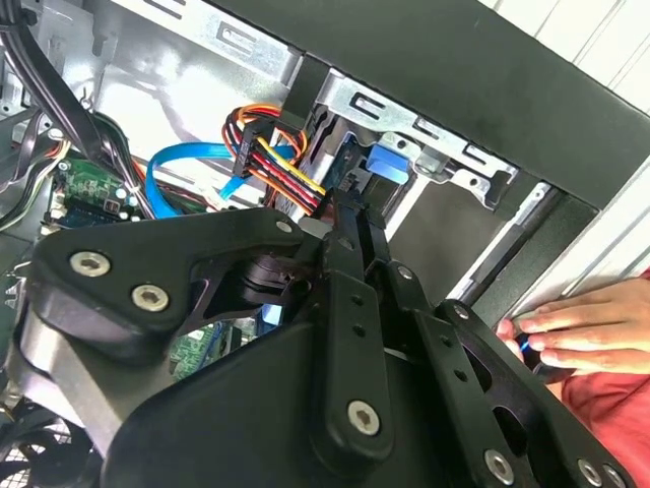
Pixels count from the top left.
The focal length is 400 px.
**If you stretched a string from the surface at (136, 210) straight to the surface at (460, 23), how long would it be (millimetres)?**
About 268 millimetres.

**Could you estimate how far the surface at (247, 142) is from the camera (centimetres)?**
About 16.0 centimetres.

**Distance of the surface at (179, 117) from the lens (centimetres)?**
About 29.8 centimetres.

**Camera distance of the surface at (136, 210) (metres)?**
About 0.311 metres.

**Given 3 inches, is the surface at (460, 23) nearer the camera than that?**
No.

